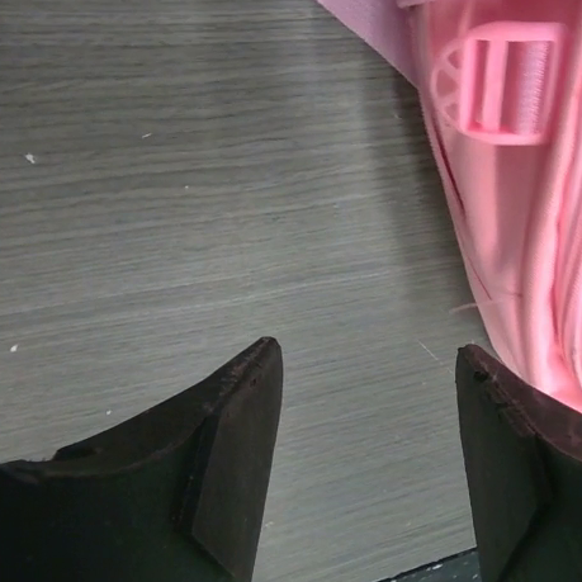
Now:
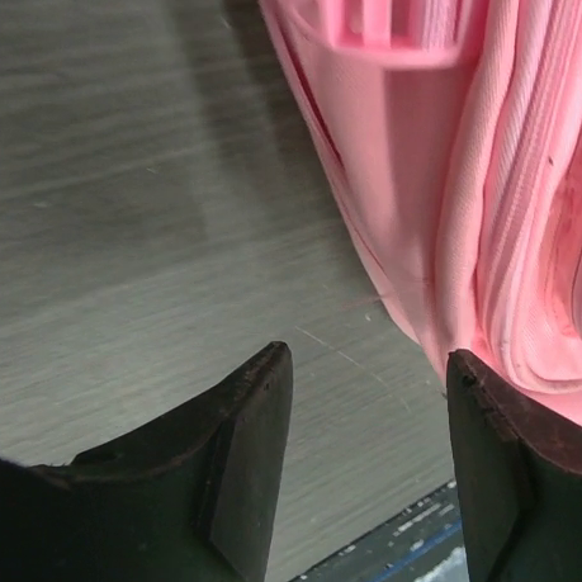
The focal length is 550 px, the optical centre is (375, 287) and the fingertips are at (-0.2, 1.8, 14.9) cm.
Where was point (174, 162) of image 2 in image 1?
[349, 203]
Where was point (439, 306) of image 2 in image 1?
[525, 315]
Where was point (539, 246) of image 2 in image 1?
out of view
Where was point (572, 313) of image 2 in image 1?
out of view
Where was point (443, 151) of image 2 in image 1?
[532, 201]
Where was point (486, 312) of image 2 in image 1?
[560, 326]
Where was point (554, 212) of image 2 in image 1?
out of view
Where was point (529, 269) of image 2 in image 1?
out of view
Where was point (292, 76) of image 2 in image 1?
[436, 149]
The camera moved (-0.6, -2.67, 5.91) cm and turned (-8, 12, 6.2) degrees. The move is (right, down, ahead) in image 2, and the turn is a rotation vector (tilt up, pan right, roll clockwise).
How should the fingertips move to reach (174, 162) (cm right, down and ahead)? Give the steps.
Same point in image 1: (349, 203)
Lens distortion: small
Corrected for the turn = (349, 203) rotated by (8, -12, -6.2) degrees = (214, 128)
Disparity in x = 214 − 174 = 40 px
Pixels from centre = 214 − 375 = -161 px
Depth = (focal length × move right − pixels from centre × move ahead) ÷ disparity = (550 × (-0.6) − (-161) × 5.91) ÷ 40 = (-330 − (-951.51)) ÷ 40 = 621.51 ÷ 40 = 15.5 cm
Right of the camera = (x − centre x) × depth ÷ focal length = (174 − 375) × 15.5 ÷ 550 = -5.7 cm
Down from the camera = (y − centre y) × depth ÷ focal length = (162 − 287) × 15.5 ÷ 550 = -3.5 cm
From the fingertips = (right, down, depth) − fingertips = (-5.7, -3.5, 15.5) − (-0.2, 1.8, 14.9) = (-5.5, -5.3, 0.6) cm
If I closed now, would that point be between the fingertips? no
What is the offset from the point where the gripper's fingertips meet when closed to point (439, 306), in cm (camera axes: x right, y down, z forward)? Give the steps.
Same point in image 1: (525, 315)
Lens distortion: small
Corrected for the turn = (525, 315) rotated by (8, -12, -6.2) degrees = (405, 228)
Disparity in y = 228 − 306 = -78 px
Pixels from centre = 228 − 287 = -59 px
Depth = (focal length × move down − pixels from centre × move ahead) ÷ disparity = (550 × (-2.67) − (-59) × 5.91) ÷ (-78) = (-1468.5 − (-348.69)) ÷ (-78) = -1119.81 ÷ (-78) = 14.4 cm
Right of the camera = (x − centre x) × depth ÷ focal length = (439 − 375) × 14.4 ÷ 550 = 1.7 cm
Down from the camera = (y − centre y) × depth ÷ focal length = (306 − 287) × 14.4 ÷ 550 = 0.5 cm
From the fingertips = (right, down, depth) − fingertips = (1.7, 0.5, 14.4) − (-0.2, 1.8, 14.9) = (1.9, -1.3, -0.5) cm
If I closed now, would that point be between the fingertips? maybe
